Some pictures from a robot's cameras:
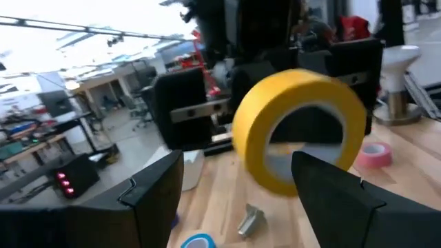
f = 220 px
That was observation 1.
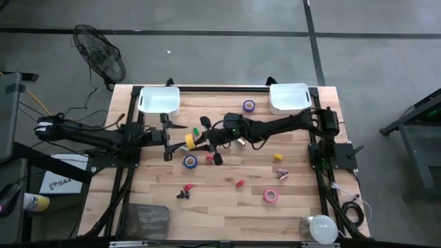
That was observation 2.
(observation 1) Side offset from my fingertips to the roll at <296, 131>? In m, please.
0.031 m right.
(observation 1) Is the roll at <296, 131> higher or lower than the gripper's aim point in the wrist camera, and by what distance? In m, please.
0.011 m up.
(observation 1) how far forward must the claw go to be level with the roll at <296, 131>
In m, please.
0.017 m.
